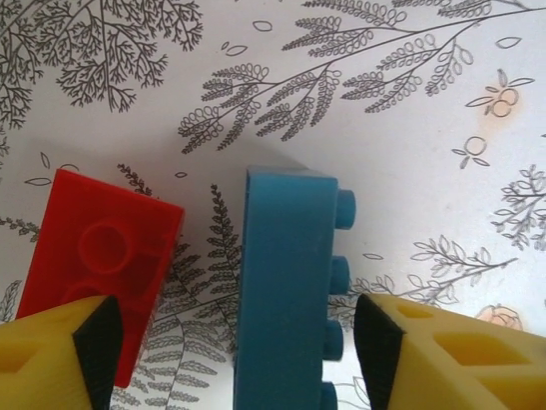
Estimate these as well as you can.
> Is it wrong to say that the blue lego seen at 291,280 sits right of the red lego seen at 103,259 from the camera's point of view?
no
> If the hand sits mid-frame, which side of it, right or left, has less room to spare because of the red lego seen at 103,259?
left
